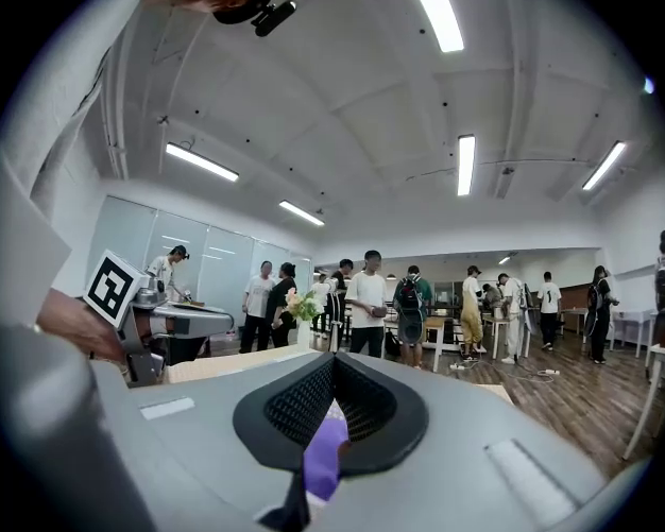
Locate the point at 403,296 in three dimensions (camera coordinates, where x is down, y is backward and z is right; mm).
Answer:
(418, -2049, 960)

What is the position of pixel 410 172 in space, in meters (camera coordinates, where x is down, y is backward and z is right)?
(-1.957, -2.876, 1.612)

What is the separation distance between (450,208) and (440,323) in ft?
8.637

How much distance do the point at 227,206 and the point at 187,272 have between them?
1.636m

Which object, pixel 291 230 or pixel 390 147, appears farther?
pixel 291 230

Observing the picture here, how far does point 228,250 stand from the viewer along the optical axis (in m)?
3.096

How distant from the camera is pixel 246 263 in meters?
3.407

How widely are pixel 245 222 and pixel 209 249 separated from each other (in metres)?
1.043

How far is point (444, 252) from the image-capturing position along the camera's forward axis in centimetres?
308.9

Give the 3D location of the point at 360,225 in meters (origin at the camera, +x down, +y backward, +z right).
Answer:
(-1.160, -4.483, 0.803)

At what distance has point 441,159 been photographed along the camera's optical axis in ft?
7.631

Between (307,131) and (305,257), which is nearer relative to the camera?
(307,131)

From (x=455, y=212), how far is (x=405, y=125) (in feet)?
7.296

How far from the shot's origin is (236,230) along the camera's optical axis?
3.250 meters

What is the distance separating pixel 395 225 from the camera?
385.2cm

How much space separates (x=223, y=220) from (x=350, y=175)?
2890mm

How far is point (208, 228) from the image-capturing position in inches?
108.80

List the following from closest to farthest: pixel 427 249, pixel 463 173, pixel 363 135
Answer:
pixel 463 173 → pixel 363 135 → pixel 427 249

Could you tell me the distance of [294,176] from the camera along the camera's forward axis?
3285 mm

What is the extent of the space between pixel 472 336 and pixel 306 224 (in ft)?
16.508

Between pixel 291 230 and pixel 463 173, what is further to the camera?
pixel 291 230

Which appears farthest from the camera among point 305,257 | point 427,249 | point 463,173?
point 305,257

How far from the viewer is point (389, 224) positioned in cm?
396.6
